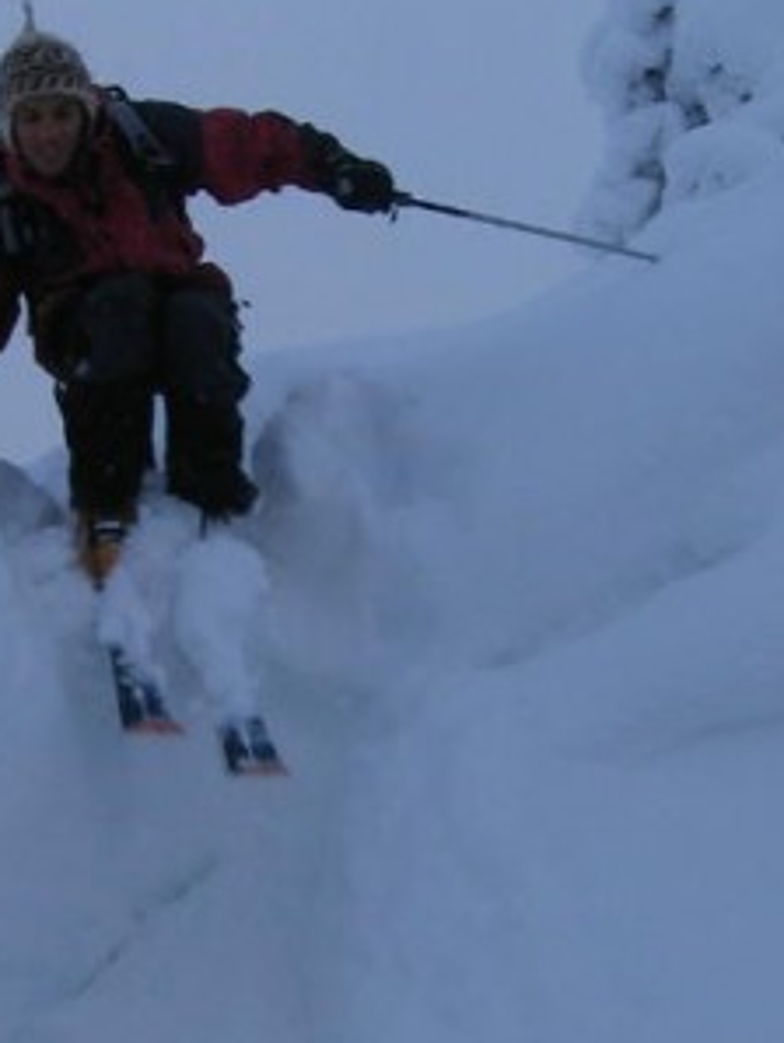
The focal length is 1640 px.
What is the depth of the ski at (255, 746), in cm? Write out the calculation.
Endpoints: (221, 756), (282, 757)
Physical size ≈ 14.7 cm
Apparent size = √((282 - 221)² + (757 - 756)²) = 61 px
Distance from the camera = focal length × physical size / apparent size = 1640 × 14.7 / 61 = 395.2 cm
